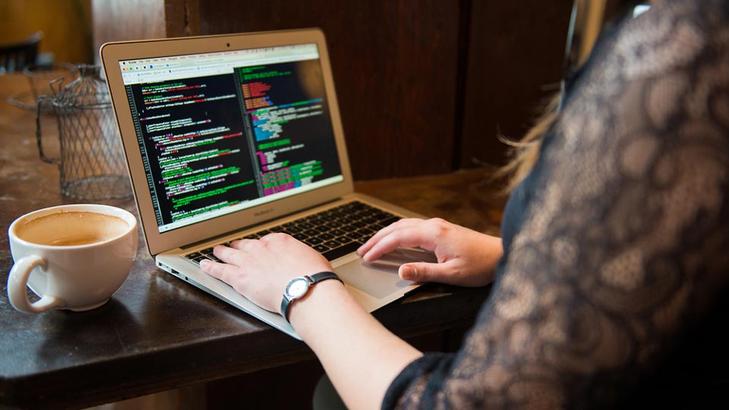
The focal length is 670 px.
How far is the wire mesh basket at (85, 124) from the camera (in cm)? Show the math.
Edges: (63, 64), (95, 201)
Physical size ≈ 25.4 cm
Size in pixels = sqrt((95 - 63)^2 + (201 - 64)^2) = 141 px
Depth = focal length * physical size / size in pixels = 670 * 25.4 / 141 = 120.7 cm
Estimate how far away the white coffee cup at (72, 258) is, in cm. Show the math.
Edges: (9, 248), (137, 248)
Physical size ≈ 14.8 cm
Size in pixels = 137 - 9 = 128 px
Depth = focal length * physical size / size in pixels = 670 * 14.8 / 128 = 77.5 cm
